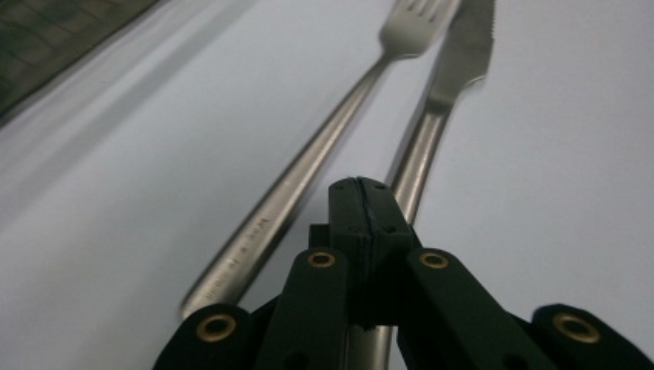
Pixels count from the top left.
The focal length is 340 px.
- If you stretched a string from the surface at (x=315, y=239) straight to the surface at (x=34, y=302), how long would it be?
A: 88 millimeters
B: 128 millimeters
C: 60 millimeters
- A
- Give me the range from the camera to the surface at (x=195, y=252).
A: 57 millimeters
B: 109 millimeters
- B
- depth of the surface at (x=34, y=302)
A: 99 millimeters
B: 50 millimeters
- A
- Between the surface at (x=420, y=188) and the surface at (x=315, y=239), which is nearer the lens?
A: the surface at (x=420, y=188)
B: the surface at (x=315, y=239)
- B
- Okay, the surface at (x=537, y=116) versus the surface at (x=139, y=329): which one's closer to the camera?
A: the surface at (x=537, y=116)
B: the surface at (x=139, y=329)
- B
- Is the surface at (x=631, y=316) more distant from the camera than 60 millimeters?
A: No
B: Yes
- B
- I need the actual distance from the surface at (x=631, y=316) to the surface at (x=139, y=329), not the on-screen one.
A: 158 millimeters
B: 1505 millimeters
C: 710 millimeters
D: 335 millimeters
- A
